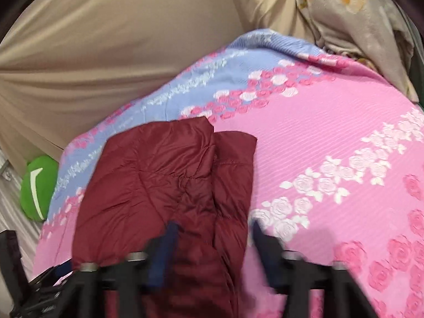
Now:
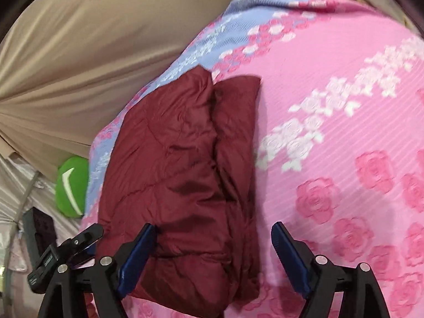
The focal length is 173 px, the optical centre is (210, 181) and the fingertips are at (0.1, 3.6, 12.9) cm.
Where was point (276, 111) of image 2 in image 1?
[268, 182]
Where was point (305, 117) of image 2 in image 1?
[296, 197]
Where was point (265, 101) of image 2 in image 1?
[258, 167]
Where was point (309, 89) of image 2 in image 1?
[304, 164]
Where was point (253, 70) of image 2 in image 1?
[249, 125]
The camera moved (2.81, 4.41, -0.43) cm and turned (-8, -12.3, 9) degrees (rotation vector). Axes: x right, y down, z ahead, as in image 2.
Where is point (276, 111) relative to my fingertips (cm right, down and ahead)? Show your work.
In image 1: (268, 182)
Lens distortion: too large to triangulate
Depth by eye ≈ 17.7 cm
Right of the camera ≈ 7.5 cm
Down from the camera ≈ -8.1 cm
From the fingertips = (right, down, depth) - fingertips = (7.5, -8.1, 17.7) - (0.1, 3.6, 12.9) = (7.4, -11.7, 4.8) cm
Between the fingers? no
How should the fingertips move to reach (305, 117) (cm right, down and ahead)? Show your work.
In image 1: (296, 197)
Lens distortion: too large to triangulate
Depth by eye ≈ 15.1 cm
Right of the camera ≈ 9.9 cm
Down from the camera ≈ -6.7 cm
From the fingertips = (right, down, depth) - fingertips = (9.9, -6.7, 15.1) - (0.1, 3.6, 12.9) = (9.8, -10.3, 2.2) cm
Between the fingers? no
